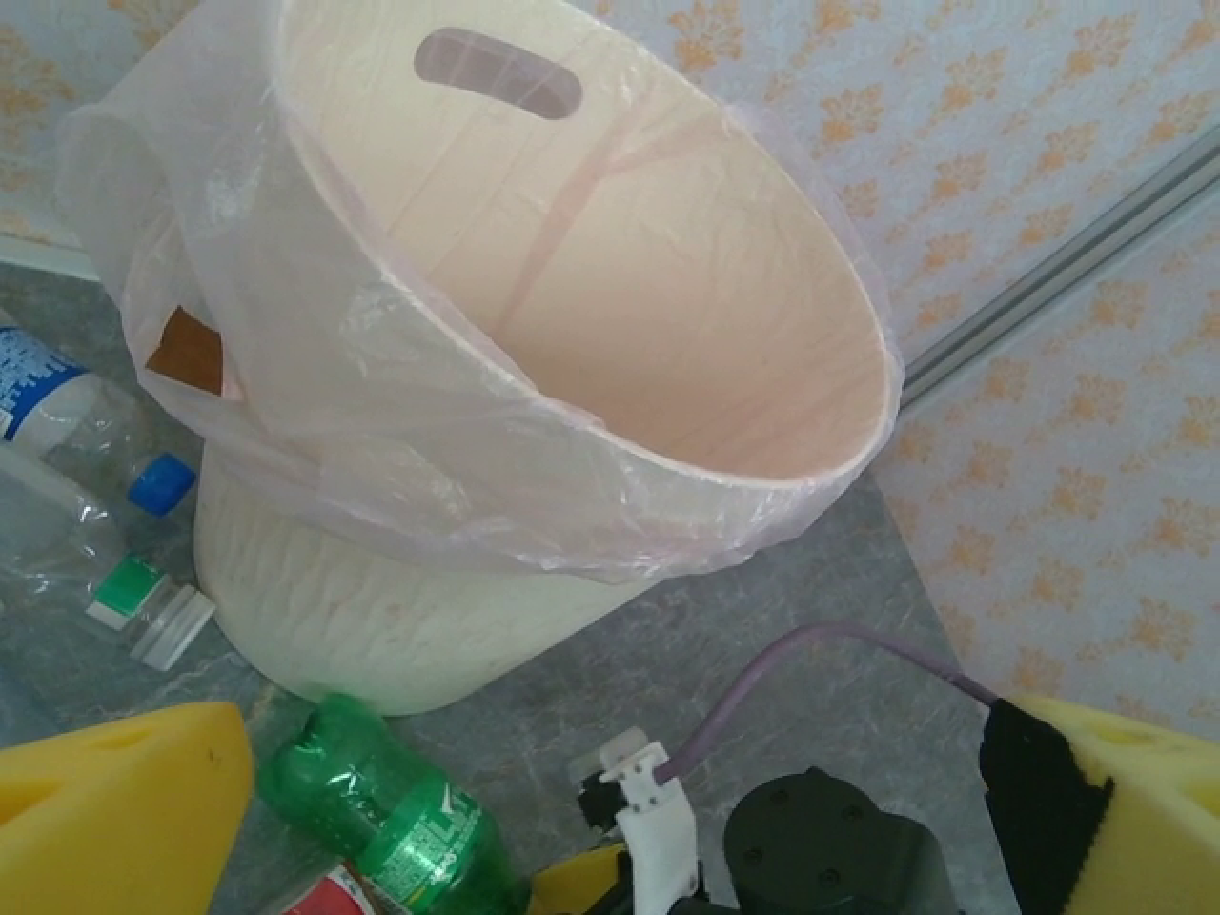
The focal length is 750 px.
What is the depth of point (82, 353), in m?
0.447
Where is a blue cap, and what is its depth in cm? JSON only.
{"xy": [166, 477], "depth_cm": 39.3}
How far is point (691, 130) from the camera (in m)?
0.383
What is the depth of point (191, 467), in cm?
44.1
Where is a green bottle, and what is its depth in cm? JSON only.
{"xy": [345, 782], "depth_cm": 35.5}
